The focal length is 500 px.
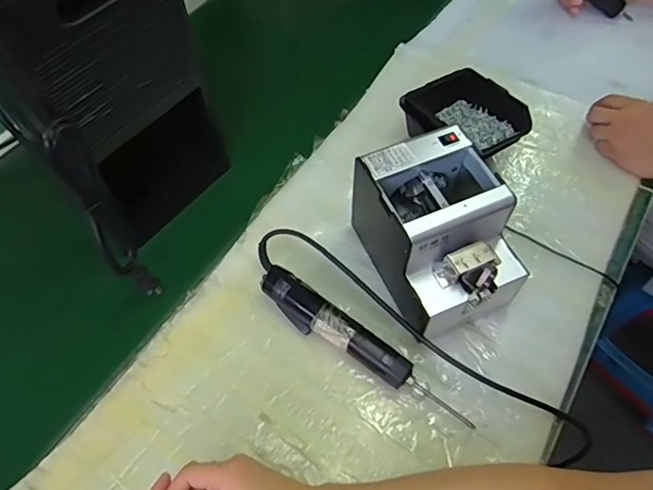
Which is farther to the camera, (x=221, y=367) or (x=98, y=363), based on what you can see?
(x=98, y=363)

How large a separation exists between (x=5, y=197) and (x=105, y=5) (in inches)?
17.05

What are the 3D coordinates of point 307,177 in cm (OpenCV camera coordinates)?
(-2.7, -9.4, 69.5)

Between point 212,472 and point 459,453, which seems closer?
point 212,472

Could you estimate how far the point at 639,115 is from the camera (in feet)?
2.112

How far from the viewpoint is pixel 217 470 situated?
0.439m

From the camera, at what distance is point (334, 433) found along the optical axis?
1.710 ft

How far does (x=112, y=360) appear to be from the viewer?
78.3 centimetres

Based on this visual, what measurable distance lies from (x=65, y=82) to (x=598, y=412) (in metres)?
1.468

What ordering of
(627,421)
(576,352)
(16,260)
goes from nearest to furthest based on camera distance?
(576,352)
(16,260)
(627,421)

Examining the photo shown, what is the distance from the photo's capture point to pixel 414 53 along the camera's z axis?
0.824 meters

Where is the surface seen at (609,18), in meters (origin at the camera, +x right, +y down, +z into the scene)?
(0.498, -0.397, 0.870)

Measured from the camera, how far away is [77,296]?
78.9cm

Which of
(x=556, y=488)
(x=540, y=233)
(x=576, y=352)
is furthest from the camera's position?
(x=540, y=233)

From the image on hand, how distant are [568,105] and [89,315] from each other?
2.685 feet

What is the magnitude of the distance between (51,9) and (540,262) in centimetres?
58.6

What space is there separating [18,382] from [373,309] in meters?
0.510

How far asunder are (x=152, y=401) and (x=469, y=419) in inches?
13.45

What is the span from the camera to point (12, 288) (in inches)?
28.74

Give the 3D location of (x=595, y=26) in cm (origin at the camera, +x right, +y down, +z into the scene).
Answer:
(47.7, -38.6, 87.7)

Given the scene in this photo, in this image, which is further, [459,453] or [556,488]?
[459,453]

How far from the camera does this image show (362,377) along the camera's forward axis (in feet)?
1.804

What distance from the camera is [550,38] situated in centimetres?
90.1
